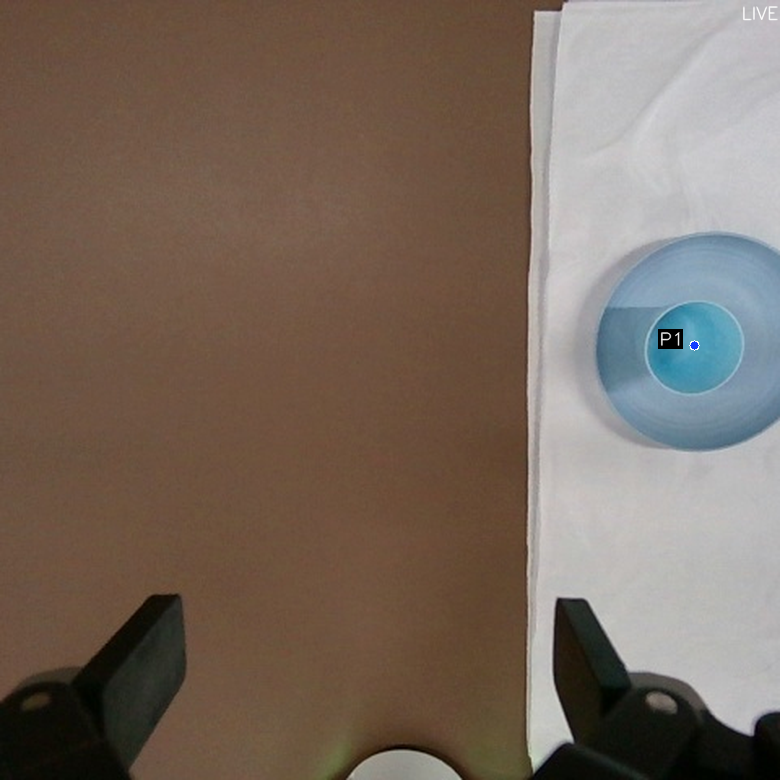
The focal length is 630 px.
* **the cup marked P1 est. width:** 9 cm
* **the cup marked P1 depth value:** 57 cm
